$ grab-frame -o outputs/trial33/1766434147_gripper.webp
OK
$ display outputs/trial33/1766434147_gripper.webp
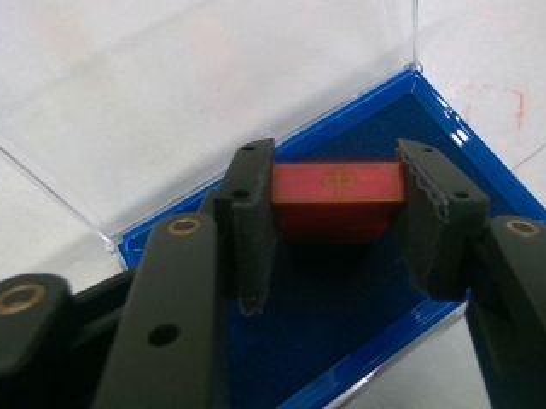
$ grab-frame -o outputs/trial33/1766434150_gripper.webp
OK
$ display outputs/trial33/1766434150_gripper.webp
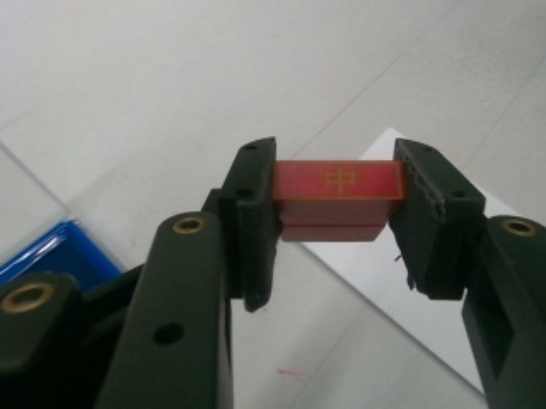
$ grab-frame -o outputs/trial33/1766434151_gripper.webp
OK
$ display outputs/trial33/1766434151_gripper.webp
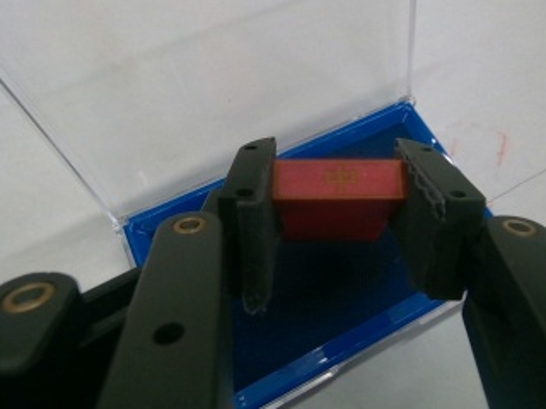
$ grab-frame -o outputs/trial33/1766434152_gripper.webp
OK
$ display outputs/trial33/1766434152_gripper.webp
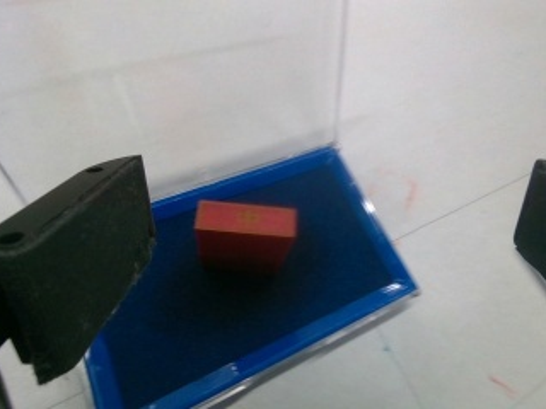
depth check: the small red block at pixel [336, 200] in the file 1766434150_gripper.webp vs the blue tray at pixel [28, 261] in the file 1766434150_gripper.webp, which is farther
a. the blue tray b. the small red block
a.
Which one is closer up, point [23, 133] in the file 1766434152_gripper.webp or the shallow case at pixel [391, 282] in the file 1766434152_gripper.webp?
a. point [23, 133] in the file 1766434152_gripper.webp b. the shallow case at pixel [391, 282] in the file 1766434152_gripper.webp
b.
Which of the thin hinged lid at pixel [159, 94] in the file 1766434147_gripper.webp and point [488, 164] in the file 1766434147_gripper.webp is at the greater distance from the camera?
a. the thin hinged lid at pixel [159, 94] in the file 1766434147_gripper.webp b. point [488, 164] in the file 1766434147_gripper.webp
a.
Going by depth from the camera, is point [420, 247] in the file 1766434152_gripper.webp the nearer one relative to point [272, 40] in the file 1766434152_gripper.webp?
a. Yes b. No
a.
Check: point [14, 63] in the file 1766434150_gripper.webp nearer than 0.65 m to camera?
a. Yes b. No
a.
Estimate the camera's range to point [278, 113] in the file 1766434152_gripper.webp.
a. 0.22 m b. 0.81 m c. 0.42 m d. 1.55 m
a.
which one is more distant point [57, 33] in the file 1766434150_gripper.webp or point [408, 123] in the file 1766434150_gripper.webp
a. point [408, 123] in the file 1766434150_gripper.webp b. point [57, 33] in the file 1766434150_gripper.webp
b.
